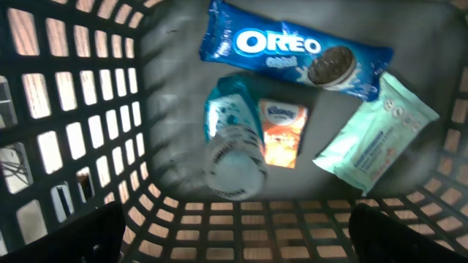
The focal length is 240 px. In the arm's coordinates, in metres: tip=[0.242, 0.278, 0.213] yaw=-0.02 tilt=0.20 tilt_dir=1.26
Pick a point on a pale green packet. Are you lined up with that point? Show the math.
Pale green packet: at (387, 121)
Spot straight below the gripper: (231, 189)
Offset right in the picture ≈ 0.182 m
Offset up in the picture ≈ 0.002 m
Picture right, in the arm's axes = (cos(yaw), sin(yaw)) = (cos(-0.02), sin(-0.02)) = (1.000, -0.020)
Picture up, in the arm's axes = (-sin(yaw), cos(yaw)) = (0.020, 1.000)
Move = offset right · picture right + offset up · picture up = 0.182 · (1.000, -0.020) + 0.002 · (0.020, 1.000) = (0.182, -0.002) m
New position = tip + move = (0.242, 0.278) + (0.182, -0.002) = (0.424, 0.276) m
Length of the move = √(0.182² + (-0.002)²) = 0.182 m
Lined up (within 0.02 m)? 0.182 ≥ 0.02, so no
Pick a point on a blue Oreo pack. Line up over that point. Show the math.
Blue Oreo pack: at (281, 50)
Spot straight below the gripper: (231, 189)
Offset right in the picture ≈ 0.056 m
Offset up in the picture ≈ 0.076 m
Picture right, in the arm's axes = (cos(yaw), sin(yaw)) = (cos(-0.02), sin(-0.02)) = (1.000, -0.020)
Picture up, in the arm's axes = (-sin(yaw), cos(yaw)) = (0.020, 1.000)
Move = offset right · picture right + offset up · picture up = 0.056 · (1.000, -0.020) + 0.076 · (0.020, 1.000) = (0.058, 0.075) m
New position = tip + move = (0.242, 0.278) + (0.058, 0.075) = (0.300, 0.353) m
Length of the move = √(0.058² + 0.075²) = 0.095 m
Lined up before moving (within 0.02 m)? 0.095 ≥ 0.02, so no
